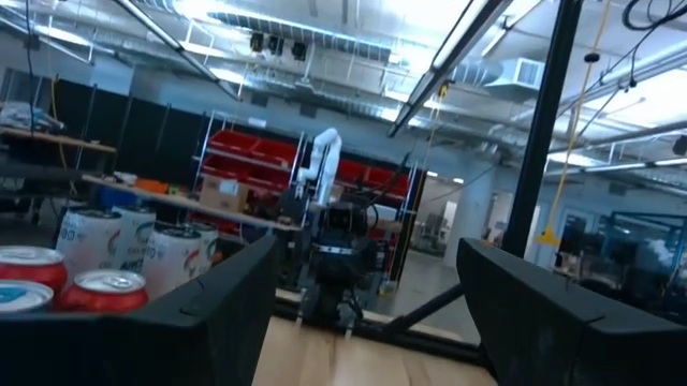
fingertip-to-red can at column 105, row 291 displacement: 206 mm to the left; 113 mm down; 140 mm forward
